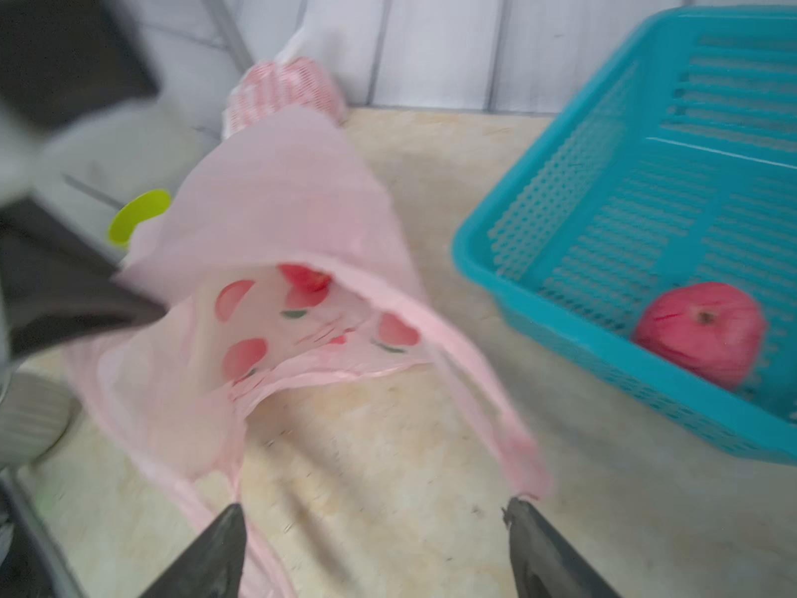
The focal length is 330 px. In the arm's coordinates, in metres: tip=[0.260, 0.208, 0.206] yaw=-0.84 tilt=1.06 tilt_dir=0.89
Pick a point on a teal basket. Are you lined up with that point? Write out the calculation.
Teal basket: at (581, 207)
Going straight down, the gripper lands at: (451, 534)
Error right in the picture ~ 0.162 m
Error up in the picture ~ 0.267 m
Picture right, in the arm's axes = (cos(yaw), sin(yaw)) = (cos(-0.84), sin(-0.84)) = (0.667, -0.745)
Picture up, in the arm's axes = (-sin(yaw), cos(yaw)) = (0.745, 0.667)
Move = error right * picture right + error up * picture up = 0.162 * (0.667, -0.745) + 0.267 * (0.745, 0.667) = (0.307, 0.057) m
Target = tip + move = (0.260, 0.208) + (0.307, 0.057) = (0.567, 0.265) m
Length of the move = sqrt(0.307**2 + 0.057**2) = 0.312 m
Lined up (within 0.02 m)? 0.312 >= 0.02, so no
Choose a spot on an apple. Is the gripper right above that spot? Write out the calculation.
Apple: at (701, 332)
Going straight down, the gripper lands at: (451, 534)
Error right in the picture ~ 0.170 m
Error up in the picture ~ 0.099 m
Picture right, in the arm's axes = (cos(yaw), sin(yaw)) = (cos(-0.84), sin(-0.84)) = (0.667, -0.745)
Picture up, in the arm's axes = (-sin(yaw), cos(yaw)) = (0.745, 0.667)
Move = error right * picture right + error up * picture up = 0.170 * (0.667, -0.745) + 0.099 * (0.745, 0.667) = (0.187, -0.061) m
Target = tip + move = (0.260, 0.208) + (0.187, -0.061) = (0.447, 0.147) m
Length of the move = sqrt(0.187**2 + (-0.061)**2) = 0.197 m
Lined up (within 0.02 m)? 0.197 >= 0.02, so no
